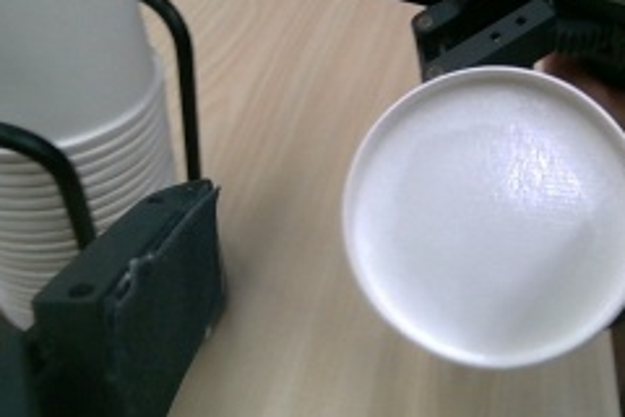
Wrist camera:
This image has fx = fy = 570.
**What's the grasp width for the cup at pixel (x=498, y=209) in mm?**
about 53 mm

